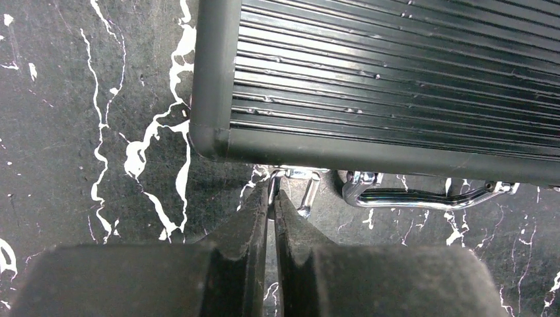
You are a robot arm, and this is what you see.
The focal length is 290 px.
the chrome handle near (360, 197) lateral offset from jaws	60 millimeters to the right.
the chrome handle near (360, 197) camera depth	190 millimeters.
